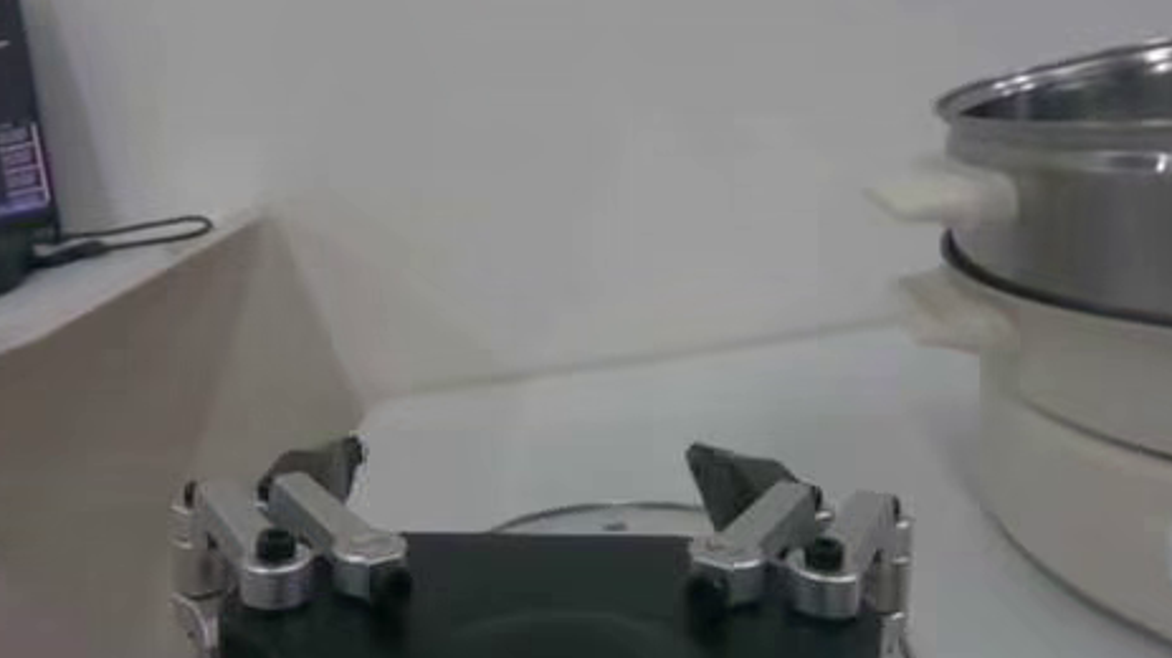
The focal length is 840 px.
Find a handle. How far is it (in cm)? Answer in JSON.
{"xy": [955, 193], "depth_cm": 35.2}
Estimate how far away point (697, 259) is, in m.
0.753
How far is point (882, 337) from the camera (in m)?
0.712
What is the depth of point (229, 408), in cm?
82.7
